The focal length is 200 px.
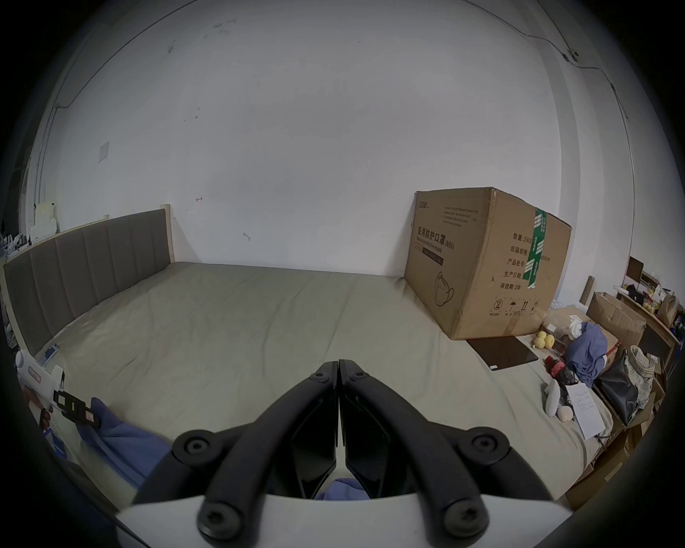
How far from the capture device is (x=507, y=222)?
0.457 m

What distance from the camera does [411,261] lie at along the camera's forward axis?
104.8cm

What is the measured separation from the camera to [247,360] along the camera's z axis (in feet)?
1.432

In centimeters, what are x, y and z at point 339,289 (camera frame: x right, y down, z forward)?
(-1.4, 6.5, 90.7)

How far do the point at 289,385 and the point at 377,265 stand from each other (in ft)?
2.840

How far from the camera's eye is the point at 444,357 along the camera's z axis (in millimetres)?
510

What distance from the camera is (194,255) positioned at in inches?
42.27

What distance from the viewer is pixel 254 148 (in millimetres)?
890

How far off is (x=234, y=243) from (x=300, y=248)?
398 millimetres

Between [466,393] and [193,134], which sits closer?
[466,393]

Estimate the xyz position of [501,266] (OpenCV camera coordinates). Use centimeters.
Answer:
(49.0, -2.4, 50.3)

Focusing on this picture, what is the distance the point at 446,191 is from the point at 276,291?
31.63 inches

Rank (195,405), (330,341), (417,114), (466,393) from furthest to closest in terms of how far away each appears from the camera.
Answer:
(417,114) → (330,341) → (466,393) → (195,405)

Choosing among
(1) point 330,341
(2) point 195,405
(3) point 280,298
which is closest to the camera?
(2) point 195,405

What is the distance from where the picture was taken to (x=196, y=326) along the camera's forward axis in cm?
51.4

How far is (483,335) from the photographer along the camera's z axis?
0.595 metres

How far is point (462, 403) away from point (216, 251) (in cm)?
134.0

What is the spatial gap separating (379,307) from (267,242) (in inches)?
27.80

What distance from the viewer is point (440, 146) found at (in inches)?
35.76

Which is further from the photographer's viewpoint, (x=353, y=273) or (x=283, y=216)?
(x=353, y=273)

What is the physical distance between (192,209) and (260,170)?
50.8 centimetres

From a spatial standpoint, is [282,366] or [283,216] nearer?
[282,366]

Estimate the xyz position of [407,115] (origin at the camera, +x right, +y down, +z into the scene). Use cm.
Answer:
(35.4, -86.6, 84.7)
